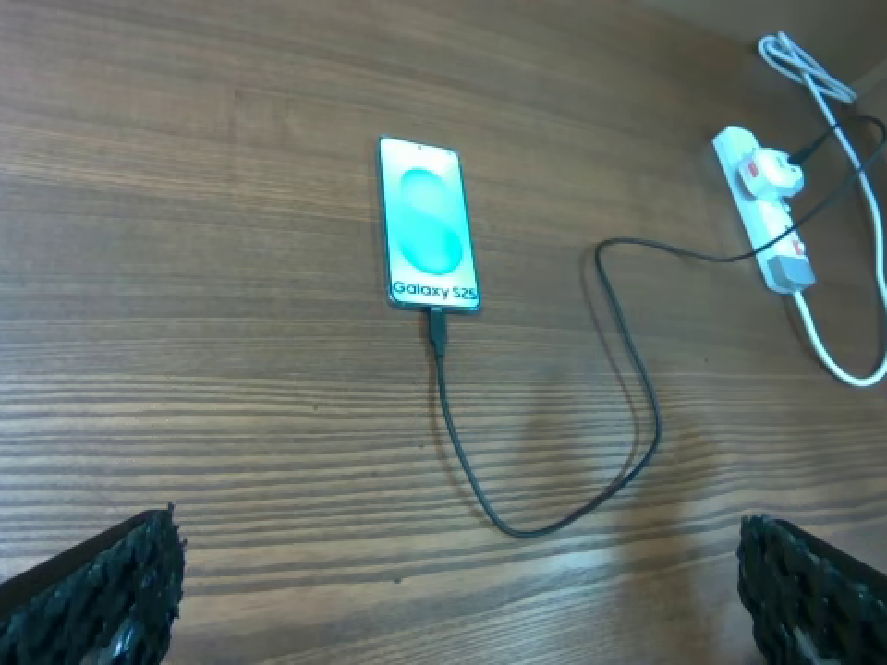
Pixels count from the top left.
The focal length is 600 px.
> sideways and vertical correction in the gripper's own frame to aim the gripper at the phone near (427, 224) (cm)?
Left: 3.3 cm and down: 5.1 cm
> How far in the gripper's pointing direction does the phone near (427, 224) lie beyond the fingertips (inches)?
~14.5 in
